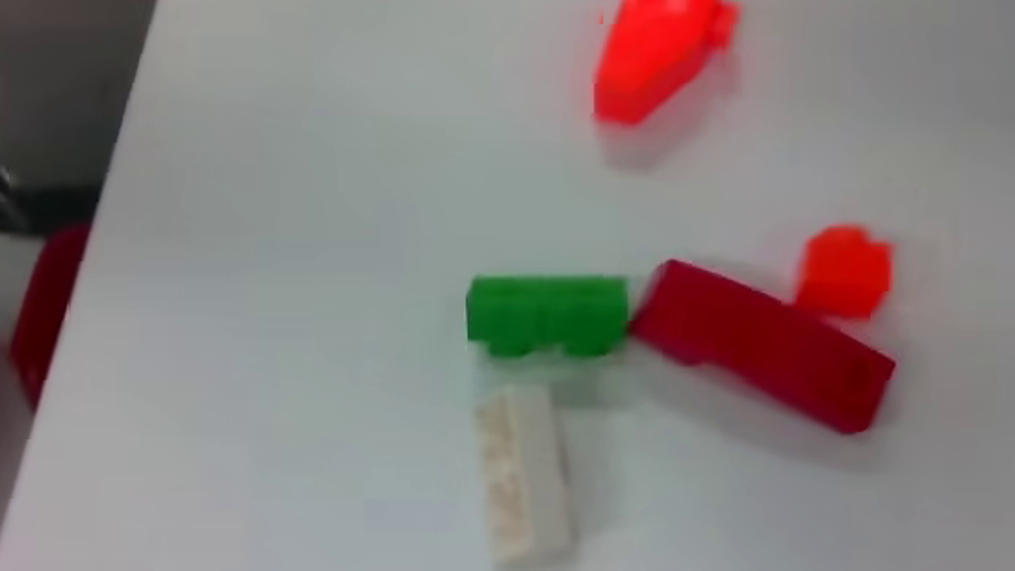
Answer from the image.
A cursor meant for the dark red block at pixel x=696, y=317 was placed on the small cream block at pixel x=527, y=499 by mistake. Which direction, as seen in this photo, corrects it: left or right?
Right

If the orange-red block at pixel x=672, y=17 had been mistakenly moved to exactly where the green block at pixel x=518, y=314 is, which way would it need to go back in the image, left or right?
Right

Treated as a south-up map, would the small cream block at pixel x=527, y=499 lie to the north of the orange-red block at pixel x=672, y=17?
Yes

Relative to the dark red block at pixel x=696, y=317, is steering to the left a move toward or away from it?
Away from

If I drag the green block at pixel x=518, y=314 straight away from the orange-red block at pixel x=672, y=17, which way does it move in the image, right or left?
Left

